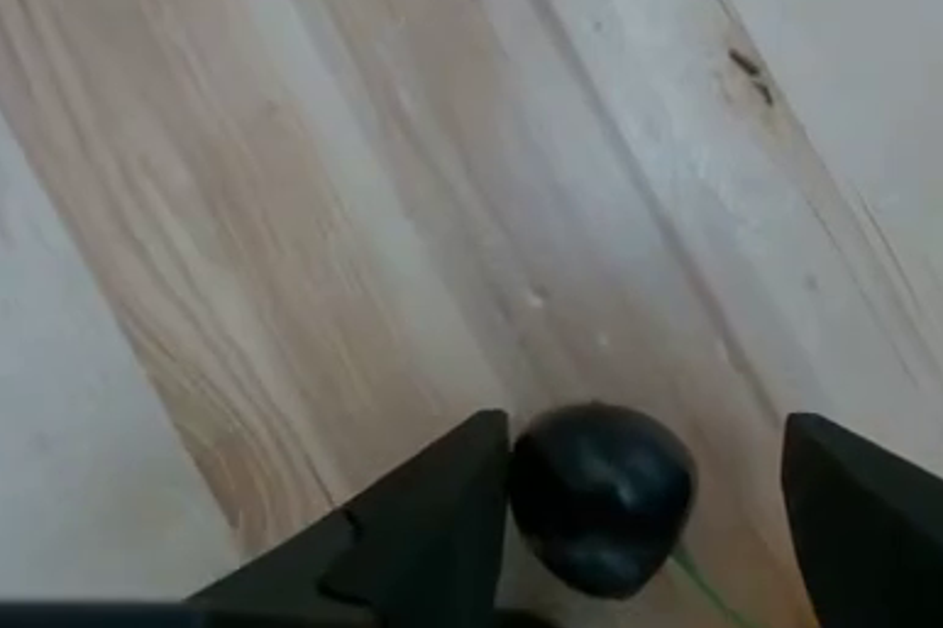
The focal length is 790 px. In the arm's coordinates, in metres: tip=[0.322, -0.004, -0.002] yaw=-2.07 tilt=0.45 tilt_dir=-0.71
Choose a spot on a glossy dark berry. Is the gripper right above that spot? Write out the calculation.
Glossy dark berry: at (599, 494)
Spot straight below the gripper: (651, 441)
Offset right in the image ~ -0.008 m
Offset up in the image ~ -0.006 m
Image right, in the arm's axes = (cos(yaw), sin(yaw)) = (cos(-2.07), sin(-2.07)) = (-0.479, -0.878)
Image up, in the arm's axes = (-sin(yaw), cos(yaw)) = (0.878, -0.479)
Move = offset right * image right + offset up * image up = -0.008 * (-0.479, -0.878) + (-0.006) * (0.878, -0.479) = (-0.001, 0.010) m
Goal = tip + move = (0.322, -0.004) + (-0.001, 0.010) = (0.321, 0.006) m
Length of the move = sqrt((-0.001)**2 + 0.010**2) = 0.010 m
Lined up (within 0.02 m)? 0.010 < 0.02, so yes
